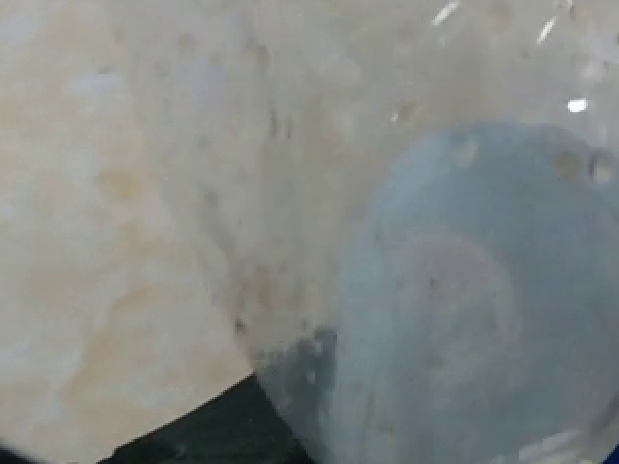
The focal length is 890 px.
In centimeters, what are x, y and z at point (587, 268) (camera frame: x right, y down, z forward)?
(2.5, 0.3, 7.7)

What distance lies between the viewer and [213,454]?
3.12 inches

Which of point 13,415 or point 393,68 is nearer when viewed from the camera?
point 393,68

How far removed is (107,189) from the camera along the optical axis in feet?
1.396

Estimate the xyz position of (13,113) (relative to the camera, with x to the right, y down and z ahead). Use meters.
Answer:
(-0.129, -0.055, 0.441)

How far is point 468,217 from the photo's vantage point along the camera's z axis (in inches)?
3.07

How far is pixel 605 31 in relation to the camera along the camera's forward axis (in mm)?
75

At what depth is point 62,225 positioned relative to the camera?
0.422 meters

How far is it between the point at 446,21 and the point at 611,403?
4.0 centimetres

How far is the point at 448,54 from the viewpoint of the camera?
0.077 meters

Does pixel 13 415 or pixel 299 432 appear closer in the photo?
pixel 299 432

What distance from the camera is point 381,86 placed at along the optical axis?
81mm

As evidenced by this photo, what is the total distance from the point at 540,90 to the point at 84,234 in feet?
1.190

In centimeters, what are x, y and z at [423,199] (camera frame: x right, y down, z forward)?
(1.0, -0.3, 8.0)

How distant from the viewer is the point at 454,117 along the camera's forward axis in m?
0.078

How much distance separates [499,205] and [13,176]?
0.383 metres

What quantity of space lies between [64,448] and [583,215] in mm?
349

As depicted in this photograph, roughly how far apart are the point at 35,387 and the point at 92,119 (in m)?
0.120

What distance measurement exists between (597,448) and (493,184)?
1.11 inches

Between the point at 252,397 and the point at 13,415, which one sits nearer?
the point at 252,397

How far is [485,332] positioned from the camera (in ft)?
0.263
